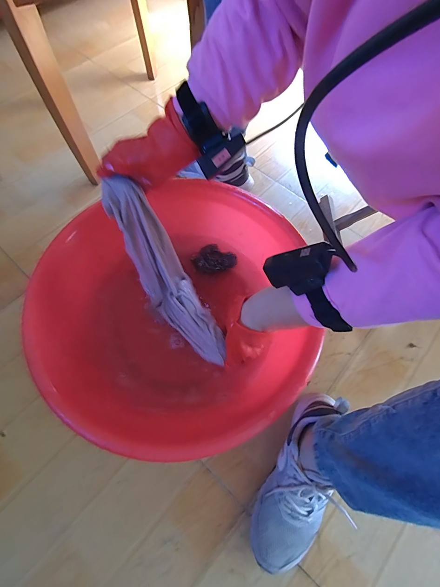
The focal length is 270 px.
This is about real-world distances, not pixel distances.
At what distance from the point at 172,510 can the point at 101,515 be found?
0.373ft

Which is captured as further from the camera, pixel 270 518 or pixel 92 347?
pixel 92 347

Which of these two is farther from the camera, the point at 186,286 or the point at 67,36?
the point at 67,36

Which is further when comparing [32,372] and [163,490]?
[163,490]

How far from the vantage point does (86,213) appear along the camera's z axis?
490 mm

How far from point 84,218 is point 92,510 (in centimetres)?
48.9

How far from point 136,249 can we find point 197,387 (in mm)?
267

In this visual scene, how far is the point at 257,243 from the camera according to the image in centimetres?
54.2

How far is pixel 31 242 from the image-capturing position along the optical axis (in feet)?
2.116

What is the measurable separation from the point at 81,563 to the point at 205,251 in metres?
0.562

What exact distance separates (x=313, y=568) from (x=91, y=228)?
2.198 ft

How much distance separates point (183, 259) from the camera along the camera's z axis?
0.640 meters

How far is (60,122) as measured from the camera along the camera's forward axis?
0.557 m

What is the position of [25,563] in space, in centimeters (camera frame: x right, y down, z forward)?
(-29.8, 41.4, 41.8)

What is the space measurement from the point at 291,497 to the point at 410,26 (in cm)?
48.7

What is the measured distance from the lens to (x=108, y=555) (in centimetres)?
42.1

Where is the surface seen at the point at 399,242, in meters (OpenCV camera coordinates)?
(0.155, -0.044, 0.236)

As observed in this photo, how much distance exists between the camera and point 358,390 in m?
0.524

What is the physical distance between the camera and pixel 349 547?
0.429 meters

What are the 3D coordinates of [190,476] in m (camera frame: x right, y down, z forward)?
(-0.051, 0.309, 0.461)

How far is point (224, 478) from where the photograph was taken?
0.457 metres

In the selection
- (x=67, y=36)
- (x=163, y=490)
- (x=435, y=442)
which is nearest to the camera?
(x=435, y=442)

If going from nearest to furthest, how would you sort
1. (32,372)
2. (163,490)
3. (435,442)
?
(435,442) < (32,372) < (163,490)
